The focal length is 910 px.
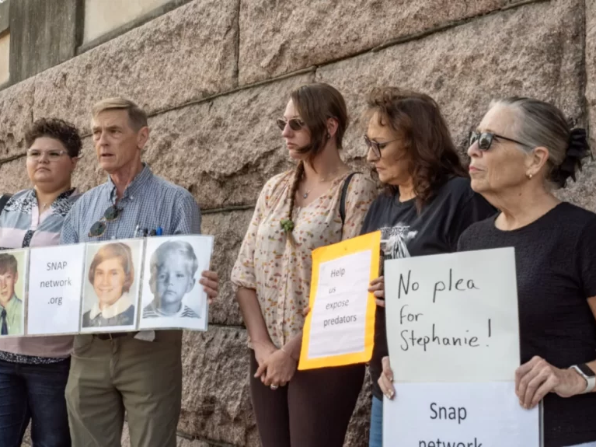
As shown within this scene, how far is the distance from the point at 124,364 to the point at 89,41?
3437 millimetres

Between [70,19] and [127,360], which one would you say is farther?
[70,19]

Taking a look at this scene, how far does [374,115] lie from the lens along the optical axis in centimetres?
287

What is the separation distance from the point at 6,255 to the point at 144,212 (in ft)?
2.19

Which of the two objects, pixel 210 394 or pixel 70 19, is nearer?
pixel 210 394

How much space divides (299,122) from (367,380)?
3.71 ft

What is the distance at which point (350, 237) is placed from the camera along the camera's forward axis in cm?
307

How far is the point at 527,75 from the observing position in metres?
3.16

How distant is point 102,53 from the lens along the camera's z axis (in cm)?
593

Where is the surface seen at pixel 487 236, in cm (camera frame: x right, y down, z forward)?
(50, 3, 241)

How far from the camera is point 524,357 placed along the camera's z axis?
2227 millimetres

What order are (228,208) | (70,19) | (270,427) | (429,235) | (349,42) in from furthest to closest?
(70,19) → (228,208) → (349,42) → (270,427) → (429,235)

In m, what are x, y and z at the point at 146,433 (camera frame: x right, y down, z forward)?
(-0.59, 0.82, 3.50)

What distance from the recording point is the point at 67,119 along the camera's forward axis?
6264 millimetres

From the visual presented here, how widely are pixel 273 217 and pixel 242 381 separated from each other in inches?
53.8

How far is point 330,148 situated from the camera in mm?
3282

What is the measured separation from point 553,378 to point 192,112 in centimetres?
330

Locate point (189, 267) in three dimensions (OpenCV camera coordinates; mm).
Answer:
(-403, 164, 3347)

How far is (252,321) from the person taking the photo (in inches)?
129

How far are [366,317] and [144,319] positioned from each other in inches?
39.6

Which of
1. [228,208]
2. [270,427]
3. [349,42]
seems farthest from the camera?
[228,208]

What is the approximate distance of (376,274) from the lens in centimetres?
266
